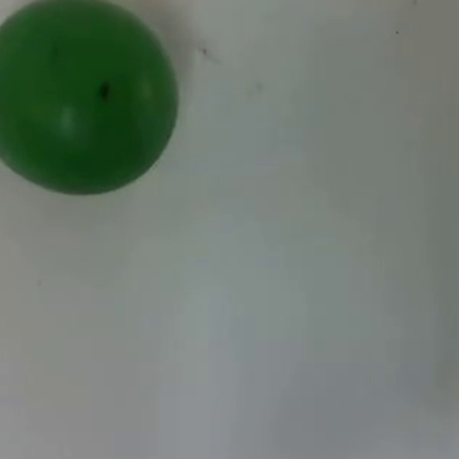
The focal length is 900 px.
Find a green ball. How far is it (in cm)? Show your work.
Pixel: (76, 96)
Edges: (33, 182), (120, 8)
Apparent size = sqrt((120 - 33)**2 + (182 - 8)**2) = 195 px
True size ~ 4.3 cm
Depth = focal length * true size / apparent size = 900 * 4.3 / 195 = 19.8 cm
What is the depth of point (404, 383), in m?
0.293
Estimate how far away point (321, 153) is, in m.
0.263
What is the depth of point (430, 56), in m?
0.277
